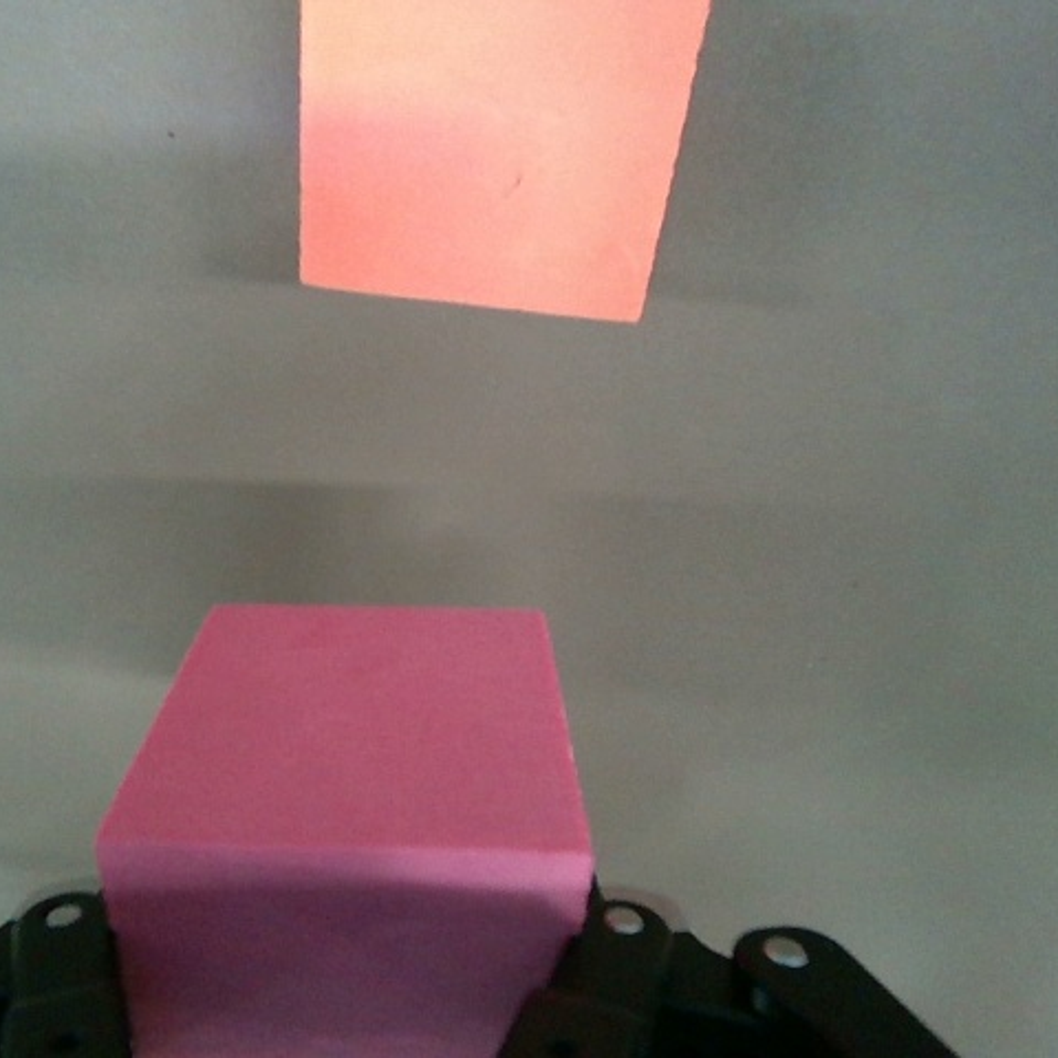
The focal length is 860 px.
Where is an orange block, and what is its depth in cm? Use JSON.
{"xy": [492, 157], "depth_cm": 13.5}
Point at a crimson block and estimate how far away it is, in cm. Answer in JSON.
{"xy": [349, 816], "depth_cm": 10.5}
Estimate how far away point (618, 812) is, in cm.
30.3
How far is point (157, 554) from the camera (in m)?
0.258
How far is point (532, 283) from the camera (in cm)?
14.5
